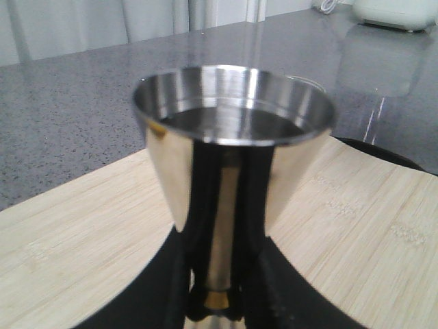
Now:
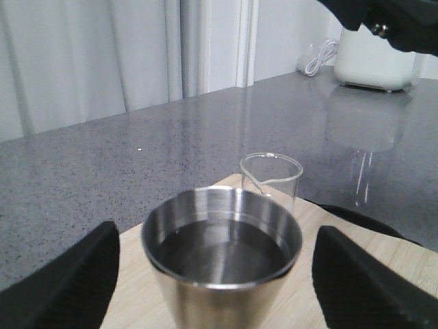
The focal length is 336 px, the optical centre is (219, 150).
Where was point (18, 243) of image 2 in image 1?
[16, 165]
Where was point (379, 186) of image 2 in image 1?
[398, 122]
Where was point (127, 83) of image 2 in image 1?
[129, 11]
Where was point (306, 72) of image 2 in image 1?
[322, 9]
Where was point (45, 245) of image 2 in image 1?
[45, 167]
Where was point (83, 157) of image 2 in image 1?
[83, 85]
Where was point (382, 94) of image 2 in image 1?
[402, 33]
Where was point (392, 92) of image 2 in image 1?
[413, 32]
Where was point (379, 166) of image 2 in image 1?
[399, 104]
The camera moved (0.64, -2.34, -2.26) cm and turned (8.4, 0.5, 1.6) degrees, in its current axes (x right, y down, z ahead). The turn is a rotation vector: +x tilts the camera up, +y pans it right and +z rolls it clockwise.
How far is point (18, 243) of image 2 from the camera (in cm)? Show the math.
In image 1: (16, 165)
Lens distortion: small
With the camera's turn undone = (16, 165) rotated by (-8.4, -0.5, -1.6) degrees = (9, 221)
Shift in y = 221 - 243 = -22 px
Pixels from centre = 221 - 150 = 71 px
Depth = (focal length * move down - pixels from centre * move ahead) / shift = (336 * (-2.34) - 71 * (-2.26)) / (-22) = (-786.24 - (-160.46)) / (-22) = -625.78 / (-22) = 28.4 cm
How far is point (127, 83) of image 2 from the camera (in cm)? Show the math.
In image 1: (129, 11)
Lens distortion: small
With the camera's turn undone = (129, 11) rotated by (-8.4, -0.5, -1.6) degrees = (127, 68)
Shift in y = 68 - 83 = -15 px
Pixels from centre = 68 - 150 = -82 px
Depth = (focal length * move down - pixels from centre * move ahead) / shift = (336 * (-2.34) - (-82) * (-2.26)) / (-15) = (-786.24 - 185.32) / (-15) = -971.56 / (-15) = 64.8 cm
